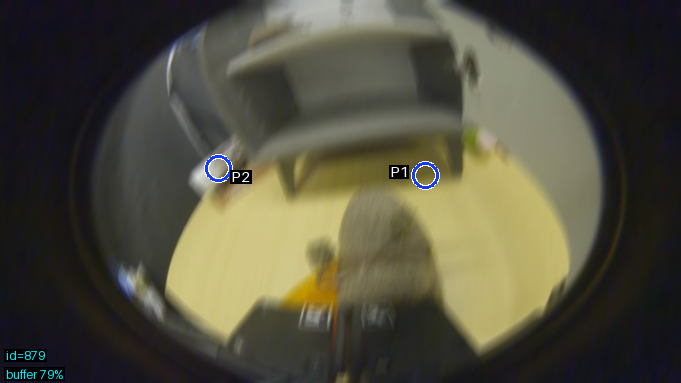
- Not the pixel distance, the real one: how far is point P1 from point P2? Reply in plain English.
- Just about 0.481m.
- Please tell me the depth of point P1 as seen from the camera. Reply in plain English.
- Maybe 0.312m.
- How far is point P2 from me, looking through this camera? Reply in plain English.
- About 0.352m.
